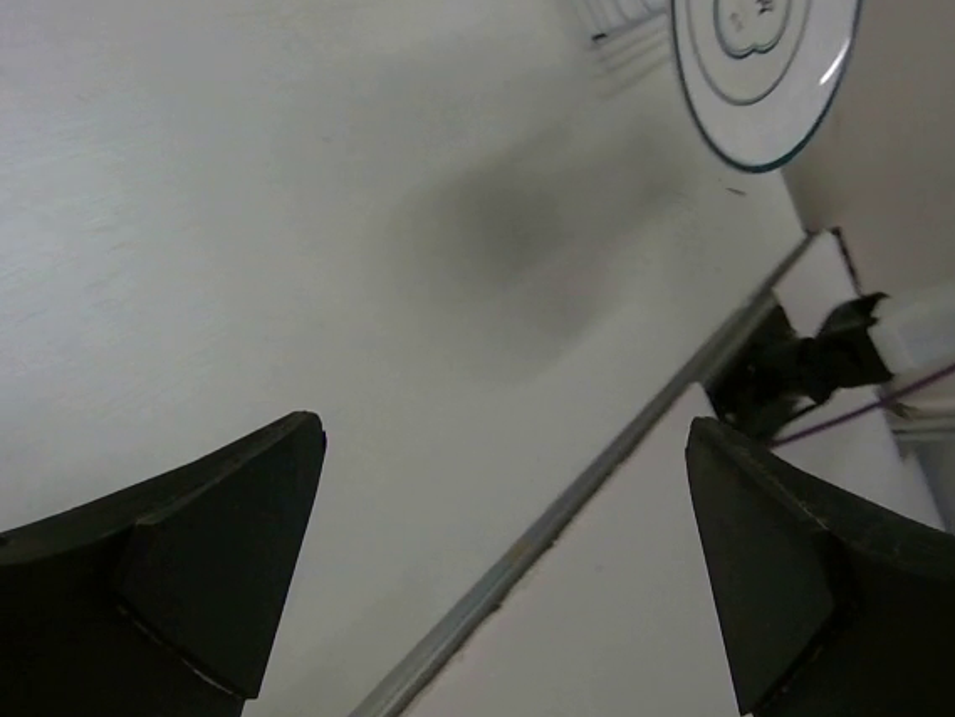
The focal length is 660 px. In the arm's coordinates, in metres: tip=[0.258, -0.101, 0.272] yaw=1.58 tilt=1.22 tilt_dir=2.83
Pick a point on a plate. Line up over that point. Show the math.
Plate: pixel (762, 14)
Going straight down, the gripper lands at: (192, 469)
Gap right in the image ≈ 0.182 m
Gap up in the image ≈ 0.224 m
Image right, in the arm's axes = (cos(yaw), sin(yaw)) = (cos(1.58), sin(1.58)) = (-0.009, 1.000)
Image up, in the arm's axes = (-sin(yaw), cos(yaw)) = (-1.000, -0.009)
Move = gap right × image right + gap up × image up = 0.182 × (-0.009, 1.000) + 0.224 × (-1.000, -0.009) = (-0.226, 0.180) m
Target = tip + move = (0.258, -0.101) + (-0.226, 0.180) = (0.032, 0.079) m
Length of the move = √((-0.226)² + 0.180²) = 0.289 m
Already lined up (within 0.02 m)? 0.289 ≥ 0.02, so no
